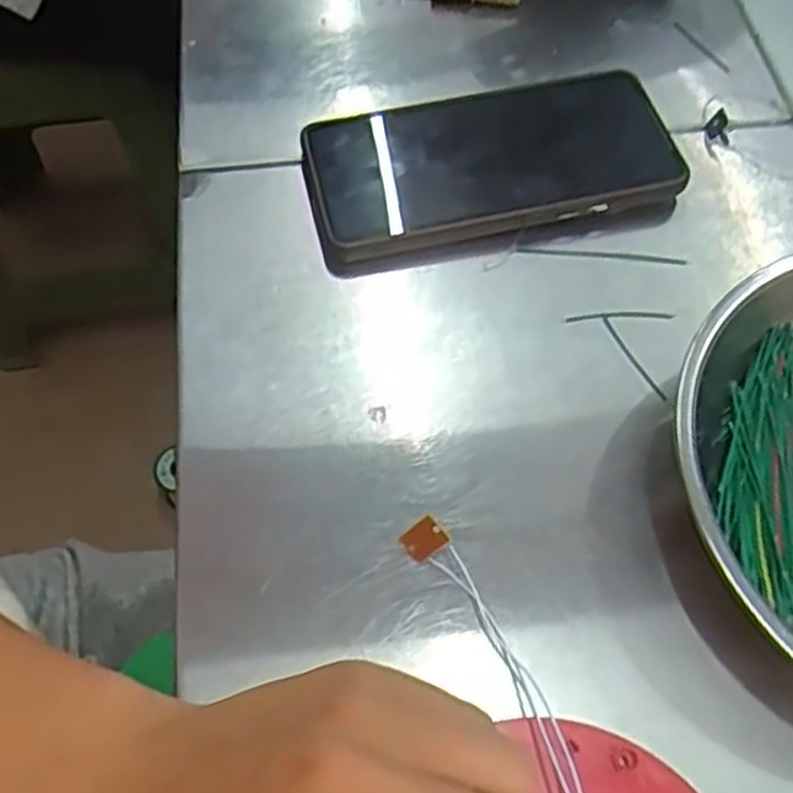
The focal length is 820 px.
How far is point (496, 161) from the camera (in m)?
0.368
